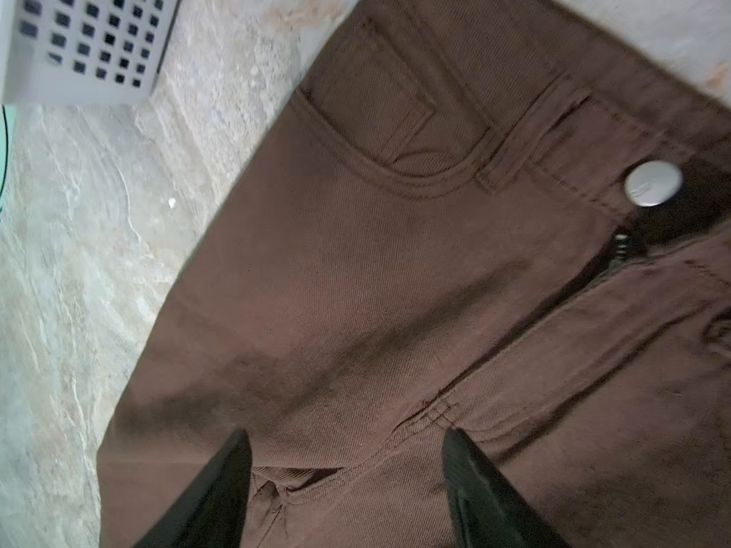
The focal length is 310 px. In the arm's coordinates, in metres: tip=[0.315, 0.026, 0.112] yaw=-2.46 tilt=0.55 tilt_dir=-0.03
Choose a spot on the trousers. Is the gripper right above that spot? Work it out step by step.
Trousers: at (429, 276)
Spot straight below the gripper: (409, 344)
Offset right in the image ≈ 0.010 m
Offset up in the image ≈ 0.036 m
Image right, in the arm's axes = (cos(yaw), sin(yaw)) = (cos(-2.46), sin(-2.46)) = (-0.777, -0.630)
Image up, in the arm's axes = (-sin(yaw), cos(yaw)) = (0.630, -0.777)
Move = offset right × image right + offset up × image up = 0.010 × (-0.777, -0.630) + 0.036 × (0.630, -0.777) = (0.015, -0.034) m
Target = tip + move = (0.315, 0.026) + (0.015, -0.034) = (0.330, -0.008) m
Distance to move = √(0.015² + (-0.034)²) = 0.037 m
Lined up (within 0.02 m)? 0.037 ≥ 0.02, so no
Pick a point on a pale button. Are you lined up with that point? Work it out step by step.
Pale button: at (654, 181)
Spot straight below the gripper: (409, 344)
Offset right in the image ≈ 0.101 m
Offset up in the image ≈ 0.080 m
Image right, in the arm's axes = (cos(yaw), sin(yaw)) = (cos(-2.46), sin(-2.46)) = (-0.777, -0.630)
Image up, in the arm's axes = (-sin(yaw), cos(yaw)) = (0.630, -0.777)
Move = offset right × image right + offset up × image up = 0.101 × (-0.777, -0.630) + 0.080 × (0.630, -0.777) = (-0.028, -0.126) m
Target = tip + move = (0.315, 0.026) + (-0.028, -0.126) = (0.287, -0.100) m
Distance to move = √((-0.028)² + (-0.126)²) = 0.129 m
Lined up (within 0.02 m)? 0.129 ≥ 0.02, so no
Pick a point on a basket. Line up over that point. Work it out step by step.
Basket: at (51, 52)
Spot straight below the gripper: (409, 344)
Offset right in the image ≈ -0.187 m
Offset up in the image ≈ 0.153 m
Image right, in the arm's axes = (cos(yaw), sin(yaw)) = (cos(-2.46), sin(-2.46)) = (-0.777, -0.630)
Image up, in the arm's axes = (-sin(yaw), cos(yaw)) = (0.630, -0.777)
Move = offset right × image right + offset up × image up = -0.187 × (-0.777, -0.630) + 0.153 × (0.630, -0.777) = (0.242, -0.001) m
Target = tip + move = (0.315, 0.026) + (0.242, -0.001) = (0.557, 0.025) m
Distance to move = √(0.242² + (-0.001)²) = 0.242 m
Lined up already (within 0.02 m)? 0.242 ≥ 0.02, so no
